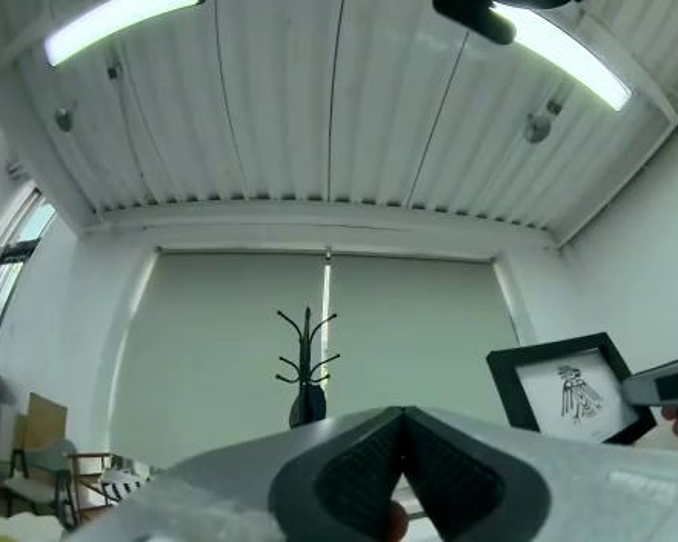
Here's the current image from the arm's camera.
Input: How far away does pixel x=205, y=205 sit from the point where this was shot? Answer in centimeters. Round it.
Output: 210 cm
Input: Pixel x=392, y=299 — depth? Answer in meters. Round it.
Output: 1.88 m
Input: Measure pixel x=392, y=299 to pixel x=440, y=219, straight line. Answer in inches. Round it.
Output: 36 in
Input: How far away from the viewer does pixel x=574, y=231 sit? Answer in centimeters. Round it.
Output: 168 cm
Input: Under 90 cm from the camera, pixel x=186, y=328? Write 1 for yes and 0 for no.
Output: 0
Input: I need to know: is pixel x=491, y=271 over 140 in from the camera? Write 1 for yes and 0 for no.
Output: 0
